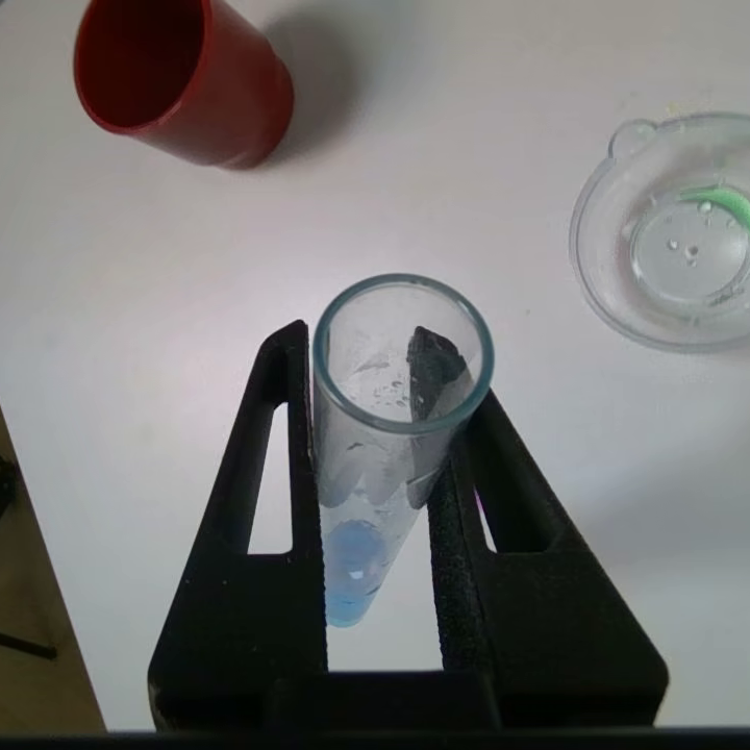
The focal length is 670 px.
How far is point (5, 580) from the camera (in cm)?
162.8
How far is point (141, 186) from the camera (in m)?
0.426
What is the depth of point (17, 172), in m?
0.480
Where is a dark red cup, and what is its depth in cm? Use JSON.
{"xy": [218, 113], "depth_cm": 31.8}
